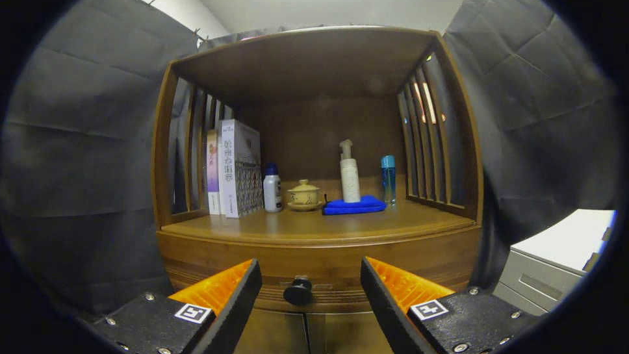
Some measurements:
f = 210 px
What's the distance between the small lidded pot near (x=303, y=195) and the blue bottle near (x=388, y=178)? I'd say 216mm.
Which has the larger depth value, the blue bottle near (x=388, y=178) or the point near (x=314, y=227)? The blue bottle is the more distant one.
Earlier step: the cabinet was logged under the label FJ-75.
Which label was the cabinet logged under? The cabinet was logged under the label FJ-75.
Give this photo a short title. Wooden cabinet shelf with household items
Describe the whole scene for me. A wooden cabinet with an open shelf holds books or book-like boxes, a small lidded pot, some bottles and a folded blue item. Below the shelf is a drawer with a dark round knob. Dark sheeting hangs on both sides, and two gripper fingers with orange parts reach in from the bottom of the view.
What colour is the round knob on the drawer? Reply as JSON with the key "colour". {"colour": "black"}
